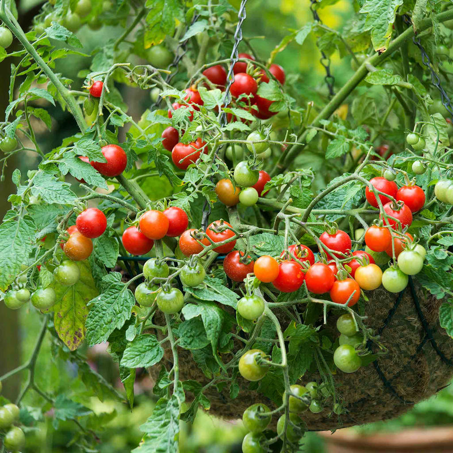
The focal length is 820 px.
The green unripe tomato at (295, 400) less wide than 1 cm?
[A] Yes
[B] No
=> B
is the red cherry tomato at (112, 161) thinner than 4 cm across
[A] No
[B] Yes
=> B
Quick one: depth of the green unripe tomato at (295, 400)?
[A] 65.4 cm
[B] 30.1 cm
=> A
